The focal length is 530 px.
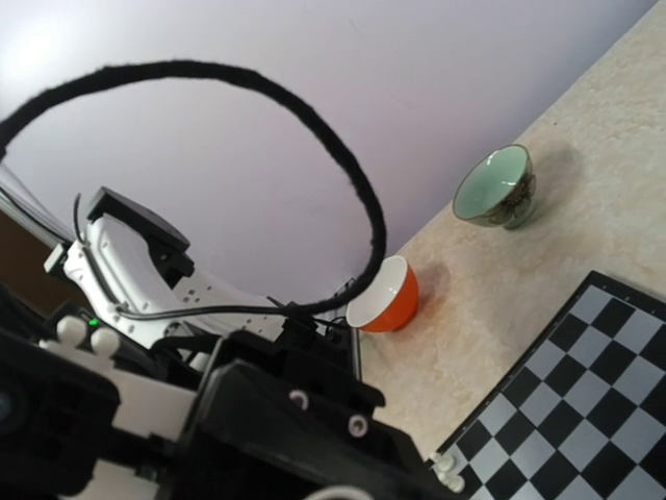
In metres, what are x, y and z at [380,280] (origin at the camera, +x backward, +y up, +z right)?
(-0.760, -0.044, 0.075)

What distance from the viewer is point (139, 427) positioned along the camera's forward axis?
153mm

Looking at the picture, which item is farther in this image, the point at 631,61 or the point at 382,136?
the point at 382,136

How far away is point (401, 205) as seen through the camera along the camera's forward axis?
89.5cm

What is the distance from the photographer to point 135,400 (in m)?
0.154

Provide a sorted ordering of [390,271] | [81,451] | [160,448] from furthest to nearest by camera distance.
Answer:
[390,271] > [160,448] > [81,451]

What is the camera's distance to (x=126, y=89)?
2.617 feet

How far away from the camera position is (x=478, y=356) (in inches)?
21.60

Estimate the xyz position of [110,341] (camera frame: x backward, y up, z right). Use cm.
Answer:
(-15.8, -2.8, -6.8)

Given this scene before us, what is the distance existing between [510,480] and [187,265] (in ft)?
1.157

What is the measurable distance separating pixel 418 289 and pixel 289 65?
38.8 centimetres

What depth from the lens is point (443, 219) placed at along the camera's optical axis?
2.687ft

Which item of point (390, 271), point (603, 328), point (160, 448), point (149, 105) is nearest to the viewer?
point (160, 448)

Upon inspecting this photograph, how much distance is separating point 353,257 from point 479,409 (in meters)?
0.496

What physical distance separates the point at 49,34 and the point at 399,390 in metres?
0.744

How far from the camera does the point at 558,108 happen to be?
0.740m

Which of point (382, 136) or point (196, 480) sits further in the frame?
point (382, 136)

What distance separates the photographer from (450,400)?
0.539 m

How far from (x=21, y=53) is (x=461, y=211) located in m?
0.729

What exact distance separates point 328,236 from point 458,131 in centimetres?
28.3

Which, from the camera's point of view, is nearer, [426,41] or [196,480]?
[196,480]

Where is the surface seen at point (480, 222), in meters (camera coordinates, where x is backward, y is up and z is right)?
(-0.632, 0.034, 0.185)

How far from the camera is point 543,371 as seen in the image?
43.9 cm
